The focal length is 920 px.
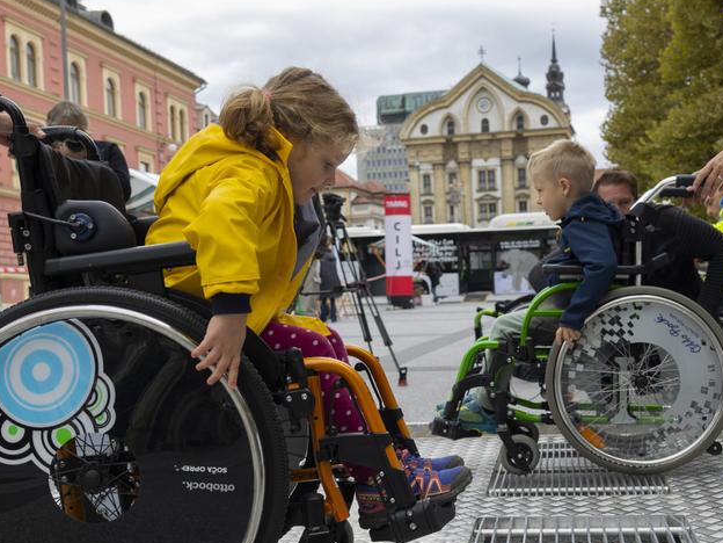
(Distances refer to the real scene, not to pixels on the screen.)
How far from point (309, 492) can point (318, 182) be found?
74cm

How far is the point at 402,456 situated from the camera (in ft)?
7.48

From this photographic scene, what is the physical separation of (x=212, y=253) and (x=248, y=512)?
51 cm

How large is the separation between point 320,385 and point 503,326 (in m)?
1.62

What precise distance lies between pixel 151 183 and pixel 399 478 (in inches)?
318

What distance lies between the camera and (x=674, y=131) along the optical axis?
21.2 meters

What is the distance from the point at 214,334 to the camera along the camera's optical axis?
176 centimetres

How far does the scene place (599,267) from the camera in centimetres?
326

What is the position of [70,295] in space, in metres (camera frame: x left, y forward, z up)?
(0.57, 1.81, -0.05)

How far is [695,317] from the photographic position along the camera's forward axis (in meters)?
3.26

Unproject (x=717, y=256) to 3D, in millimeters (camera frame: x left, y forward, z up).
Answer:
(-1543, 3990, 62)

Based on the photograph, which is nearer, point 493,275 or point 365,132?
point 365,132

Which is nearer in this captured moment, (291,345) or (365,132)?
(291,345)

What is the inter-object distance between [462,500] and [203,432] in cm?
140

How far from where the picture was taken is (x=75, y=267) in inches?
75.4

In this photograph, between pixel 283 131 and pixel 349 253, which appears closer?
pixel 283 131

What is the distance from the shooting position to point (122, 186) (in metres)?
2.35

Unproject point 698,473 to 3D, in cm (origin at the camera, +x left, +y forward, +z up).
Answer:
(-118, 322, -71)

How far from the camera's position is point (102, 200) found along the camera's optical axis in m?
2.21

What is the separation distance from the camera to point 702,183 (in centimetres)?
319

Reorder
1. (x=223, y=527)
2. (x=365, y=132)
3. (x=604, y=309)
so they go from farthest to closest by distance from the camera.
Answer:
(x=604, y=309) > (x=365, y=132) > (x=223, y=527)

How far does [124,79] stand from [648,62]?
24148 millimetres

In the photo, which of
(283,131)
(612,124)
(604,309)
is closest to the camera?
(283,131)
